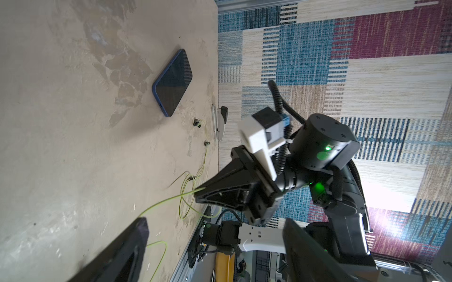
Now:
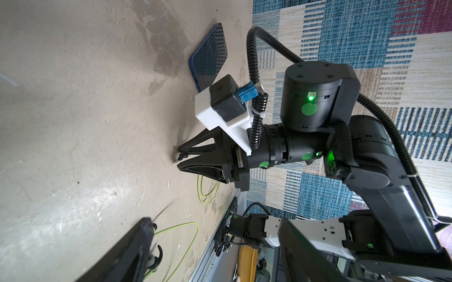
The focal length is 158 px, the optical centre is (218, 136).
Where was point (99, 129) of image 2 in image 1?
[57, 169]
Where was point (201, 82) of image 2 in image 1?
[165, 105]
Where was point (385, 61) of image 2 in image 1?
[328, 80]
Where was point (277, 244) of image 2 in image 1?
[249, 249]
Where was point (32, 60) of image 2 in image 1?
out of view
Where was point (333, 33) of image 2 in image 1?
[287, 54]
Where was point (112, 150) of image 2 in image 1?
[72, 186]
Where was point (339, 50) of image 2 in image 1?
[292, 69]
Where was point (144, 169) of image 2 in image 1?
[107, 198]
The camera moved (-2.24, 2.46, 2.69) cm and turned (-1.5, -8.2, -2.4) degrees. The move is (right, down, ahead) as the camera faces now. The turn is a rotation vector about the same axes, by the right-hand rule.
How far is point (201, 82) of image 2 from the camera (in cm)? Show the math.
In image 1: (165, 105)
Lens distortion: small
With the camera's turn undone = (165, 105) rotated by (1.5, 8.2, 2.4) degrees = (190, 100)
Shift in y = 100 − 82 = 18 px
Pixels from centre = 100 − 136 = -36 px
Depth = (focal length × move down − pixels from centre × move ahead) ÷ shift = (158 × 2.46 − (-36) × 2.69) ÷ 18 = (388.68 − (-96.84)) ÷ 18 = 485.52 ÷ 18 = 27.0 cm
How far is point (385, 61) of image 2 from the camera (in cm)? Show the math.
In image 1: (328, 80)
Lens distortion: small, but non-square pixels can throw off triangulation
Depth by eye ≈ 48.2 cm
